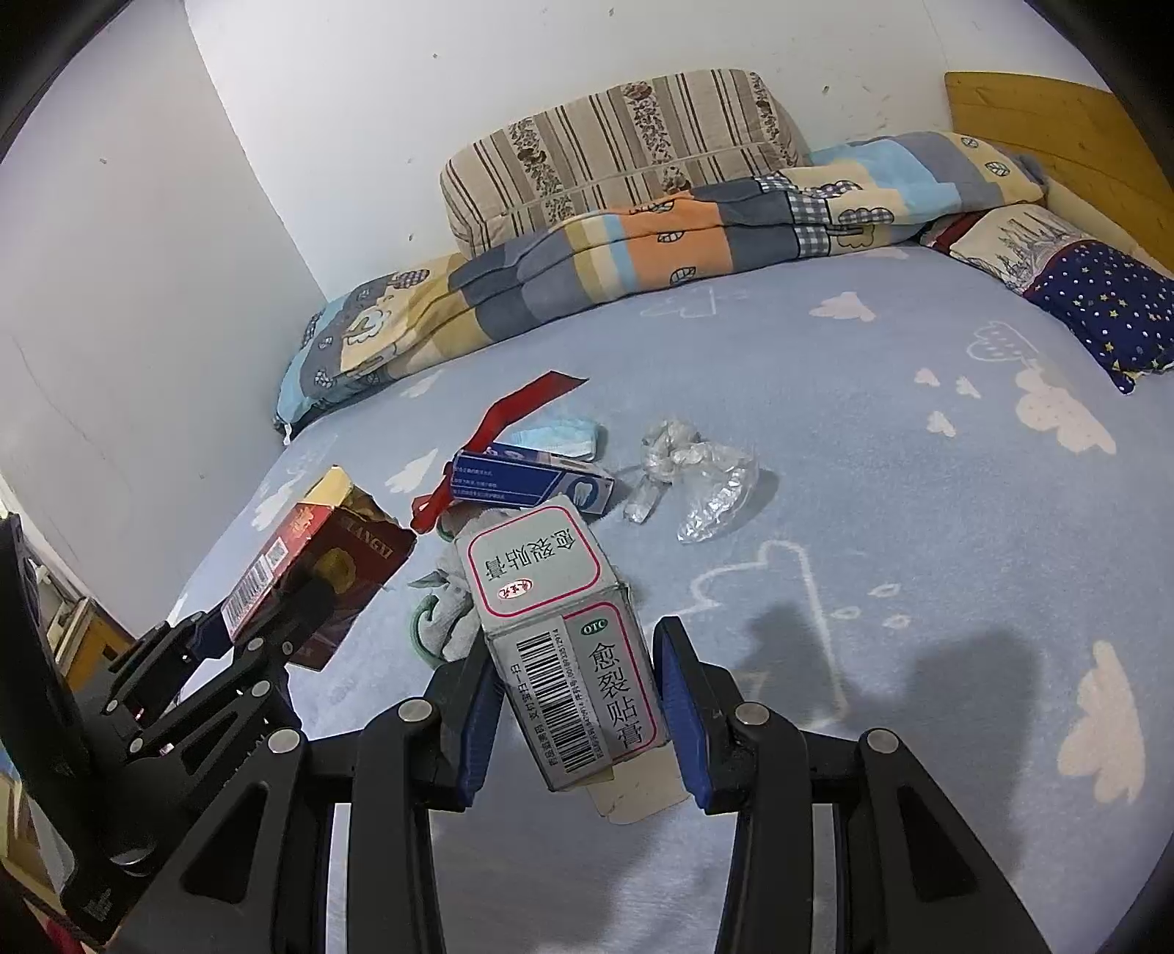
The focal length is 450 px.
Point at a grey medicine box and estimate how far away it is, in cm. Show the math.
Position in the image: (562, 632)
Opposite edges: (497, 669), (635, 615)
Span in pixels = √((635 − 497)² + (669 − 615)²) = 148 px
Physical span ≈ 3.3 cm
Depth = focal length × physical span ÷ span in pixels = 450 × 3.3 ÷ 148 = 10.0 cm
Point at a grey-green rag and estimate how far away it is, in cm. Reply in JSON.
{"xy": [445, 617], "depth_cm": 28.0}
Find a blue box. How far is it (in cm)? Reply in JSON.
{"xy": [533, 481], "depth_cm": 30.2}
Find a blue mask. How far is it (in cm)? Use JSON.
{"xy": [562, 434], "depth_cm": 41.9}
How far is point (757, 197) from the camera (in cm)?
56.2
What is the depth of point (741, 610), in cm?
24.8
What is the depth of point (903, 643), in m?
0.188
